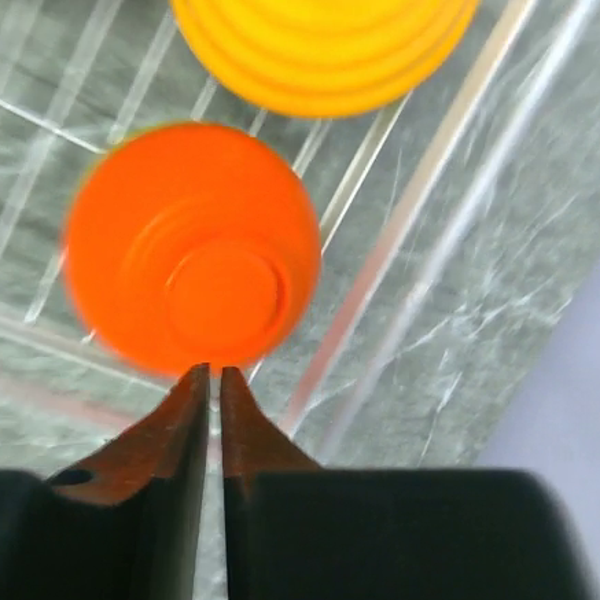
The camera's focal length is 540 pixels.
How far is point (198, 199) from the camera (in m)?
0.194
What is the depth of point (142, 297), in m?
0.197
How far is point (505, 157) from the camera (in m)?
0.343
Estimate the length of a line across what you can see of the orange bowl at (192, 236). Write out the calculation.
Physical size ≈ 10.1 cm
Edge pixels: (65, 248), (319, 248)
Apparent size = 319 - 65 = 254 px
